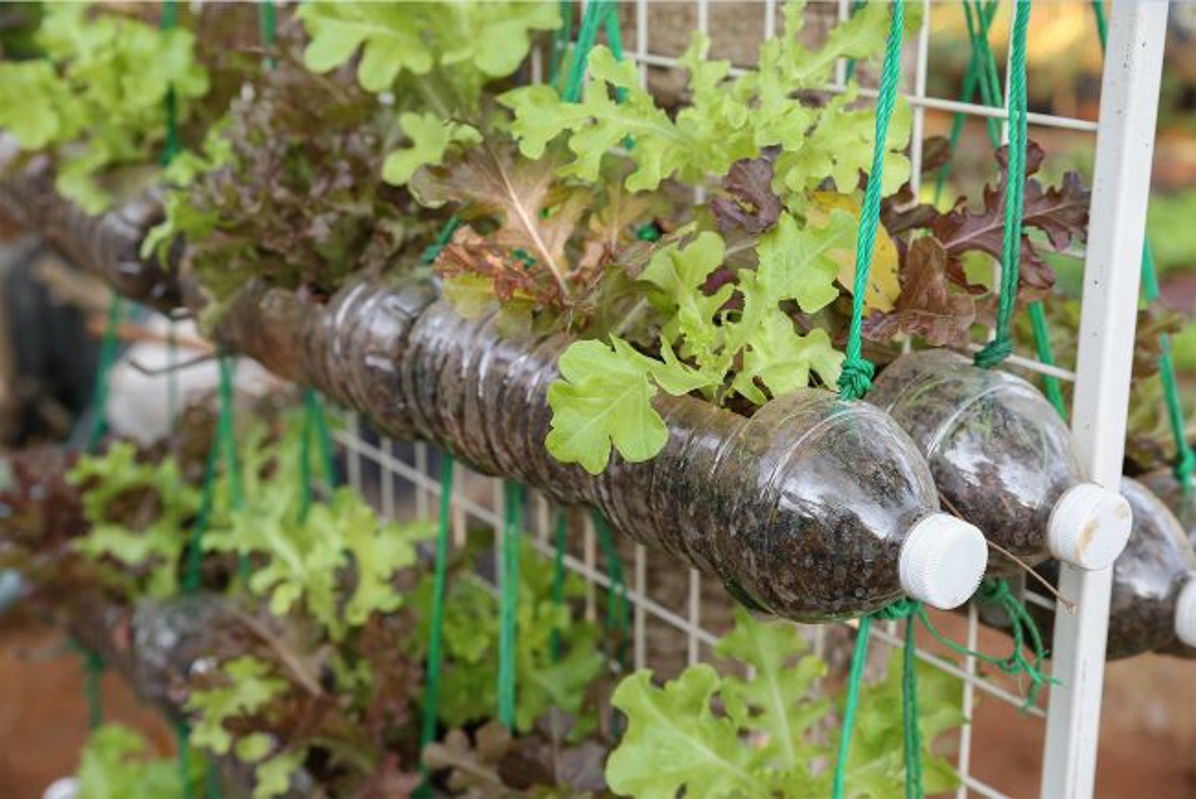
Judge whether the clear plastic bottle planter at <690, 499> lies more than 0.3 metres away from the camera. yes
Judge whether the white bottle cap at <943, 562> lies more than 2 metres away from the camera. no
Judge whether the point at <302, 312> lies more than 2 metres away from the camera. no
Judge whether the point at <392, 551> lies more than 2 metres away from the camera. no
